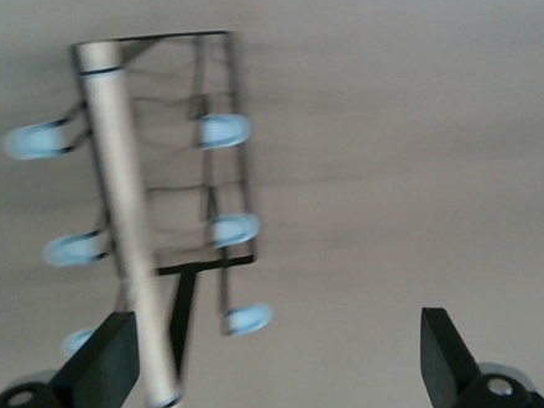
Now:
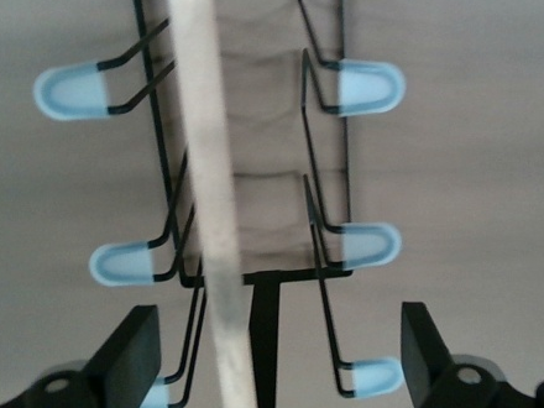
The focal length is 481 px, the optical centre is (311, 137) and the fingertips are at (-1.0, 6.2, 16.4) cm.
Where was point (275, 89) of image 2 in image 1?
[186, 123]
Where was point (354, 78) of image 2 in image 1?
[216, 125]
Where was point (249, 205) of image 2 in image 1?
[172, 212]
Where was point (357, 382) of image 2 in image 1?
[234, 324]
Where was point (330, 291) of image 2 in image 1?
[233, 273]
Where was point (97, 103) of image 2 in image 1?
[49, 147]
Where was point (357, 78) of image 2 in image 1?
[218, 125]
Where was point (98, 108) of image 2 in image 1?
[50, 150]
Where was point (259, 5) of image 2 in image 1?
[171, 62]
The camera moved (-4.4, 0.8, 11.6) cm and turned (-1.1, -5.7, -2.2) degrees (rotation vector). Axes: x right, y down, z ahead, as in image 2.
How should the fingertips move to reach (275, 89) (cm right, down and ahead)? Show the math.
In image 1: (186, 123)
Lens distortion: small
Without the rotation = (186, 123) rotated by (1.1, 5.7, 2.2) degrees = (237, 110)
Shift in x = 237 - 275 = -38 px
Pixels from centre = 237 - 311 = -74 px
Depth = (focal length × move right - pixels from centre × move ahead) / shift = (481 × (-4.4) - (-74) × 11.6) / (-38) = (-2116.4 - (-858.4)) / (-38) = -1258 / (-38) = 33.1 cm
Right of the camera = (x - centre x) × depth / focal length = (275 - 311) × 33.1 / 481 = -2.5 cm
Down from the camera = (y - centre y) × depth / focal length = (89 - 137) × 33.1 / 481 = -3.3 cm
Offset = (right, down, depth) - fingertips = (-2.5, -3.3, 33.1) - (-1.0, 6.2, 16.4) = (-1.5, -9.5, 16.7) cm
Between the fingers? no
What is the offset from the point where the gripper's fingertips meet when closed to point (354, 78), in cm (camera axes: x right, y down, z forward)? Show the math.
In image 1: (216, 125)
Lens distortion: small
Without the rotation = (216, 125) rotated by (1.1, 5.7, 2.2) degrees = (266, 113)
Shift in x = 266 - 354 = -88 px
Pixels from centre = 266 - 311 = -45 px
Depth = (focal length × move right - pixels from centre × move ahead) / shift = (481 × (-4.4) - (-45) × 11.6) / (-88) = (-2116.4 - (-522)) / (-88) = -1594.4 / (-88) = 18.1 cm
Right of the camera = (x - centre x) × depth / focal length = (354 - 311) × 18.1 / 481 = 1.6 cm
Down from the camera = (y - centre y) × depth / focal length = (78 - 137) × 18.1 / 481 = -2.2 cm
Offset = (right, down, depth) - fingertips = (1.6, -2.2, 18.1) - (-1.0, 6.2, 16.4) = (2.6, -8.4, 1.7) cm
Between the fingers? no
